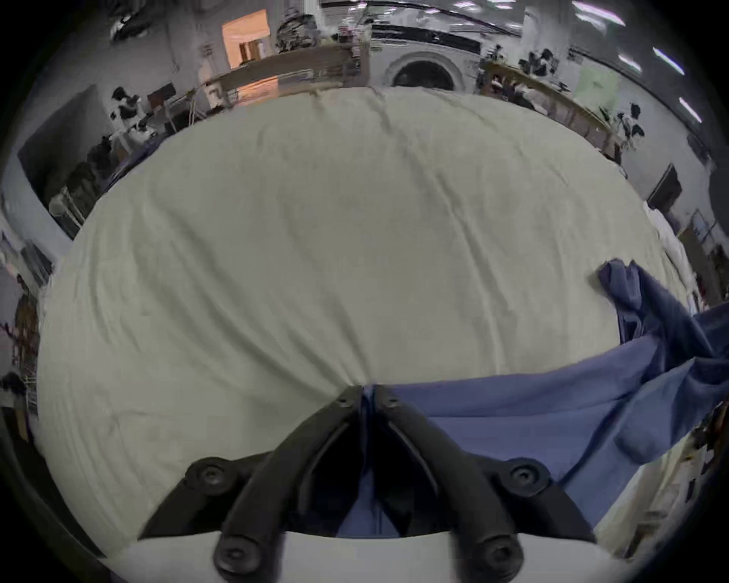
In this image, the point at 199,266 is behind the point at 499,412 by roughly 1.4 inches.
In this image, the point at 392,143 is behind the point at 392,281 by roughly 3.2 inches.
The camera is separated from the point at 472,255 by 5.6 inches.
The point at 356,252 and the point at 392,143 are 6.7 inches apart.
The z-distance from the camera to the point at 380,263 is 5.4 inches.
